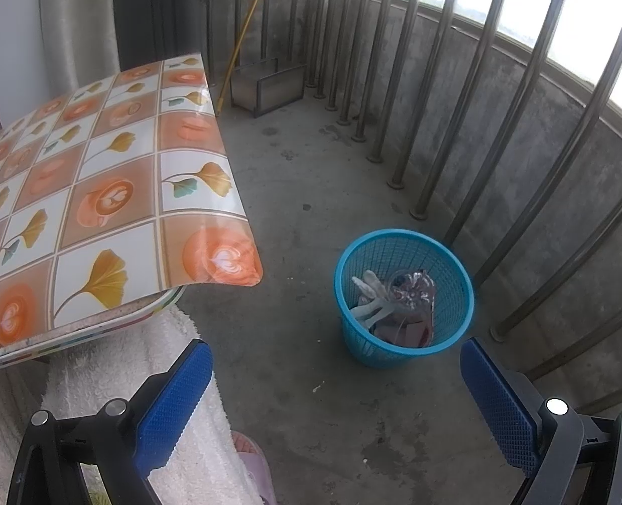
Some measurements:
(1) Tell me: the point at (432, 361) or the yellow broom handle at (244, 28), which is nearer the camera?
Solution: the point at (432, 361)
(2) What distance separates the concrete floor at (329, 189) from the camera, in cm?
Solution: 97.4 centimetres
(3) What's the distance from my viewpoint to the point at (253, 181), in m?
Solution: 0.970 metres
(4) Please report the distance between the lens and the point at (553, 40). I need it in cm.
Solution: 33.6 centimetres
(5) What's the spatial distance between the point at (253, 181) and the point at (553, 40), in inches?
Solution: 35.8 inches
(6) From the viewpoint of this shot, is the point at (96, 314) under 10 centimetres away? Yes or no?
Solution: no
